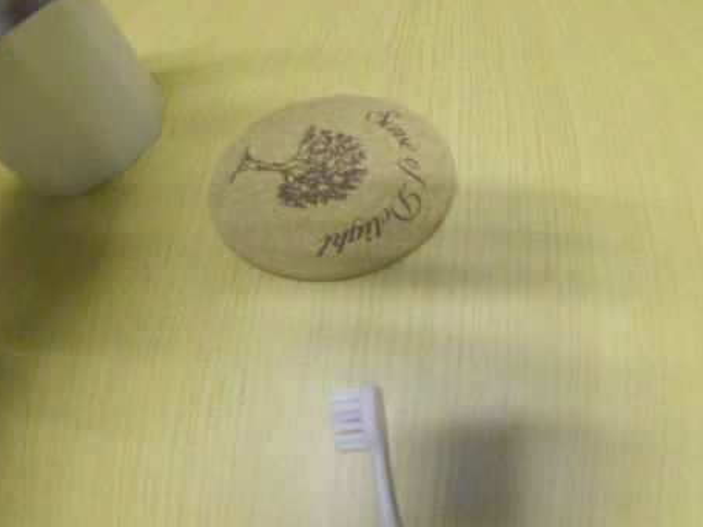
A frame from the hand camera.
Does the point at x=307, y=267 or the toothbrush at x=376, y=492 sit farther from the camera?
the point at x=307, y=267
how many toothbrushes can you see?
Just one
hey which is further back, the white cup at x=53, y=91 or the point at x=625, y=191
the point at x=625, y=191
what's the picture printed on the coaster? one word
Tree
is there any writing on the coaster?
Yes, there's writing on it.
